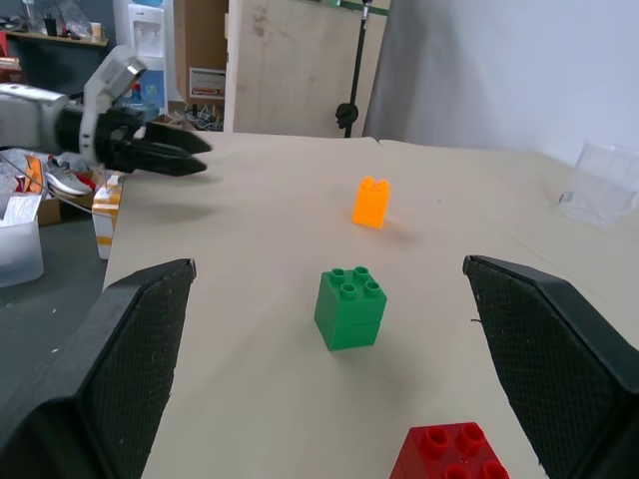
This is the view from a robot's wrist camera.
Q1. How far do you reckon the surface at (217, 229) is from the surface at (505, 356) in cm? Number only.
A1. 30.1

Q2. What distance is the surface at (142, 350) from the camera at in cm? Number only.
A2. 7.0

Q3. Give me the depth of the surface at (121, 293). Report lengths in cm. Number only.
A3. 7.2

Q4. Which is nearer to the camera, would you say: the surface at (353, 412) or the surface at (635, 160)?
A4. surface at (353, 412)

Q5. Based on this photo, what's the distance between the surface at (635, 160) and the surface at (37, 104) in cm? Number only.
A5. 64.6

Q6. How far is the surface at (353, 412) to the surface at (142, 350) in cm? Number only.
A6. 15.8

